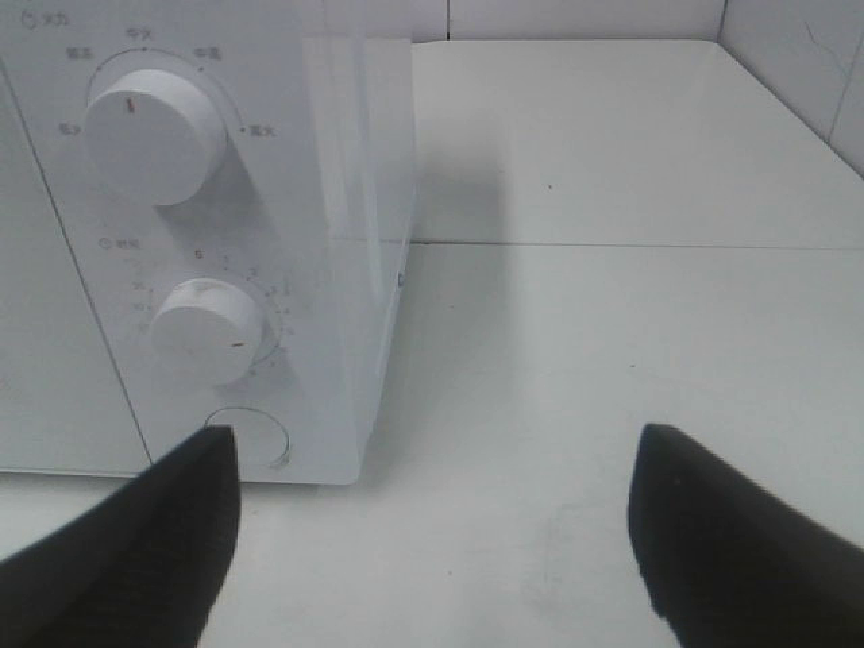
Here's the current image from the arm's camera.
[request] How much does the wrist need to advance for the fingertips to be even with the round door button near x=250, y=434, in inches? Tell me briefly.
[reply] 5.9 inches from the fingertips.
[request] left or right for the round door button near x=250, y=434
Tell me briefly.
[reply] Left, no doubt.
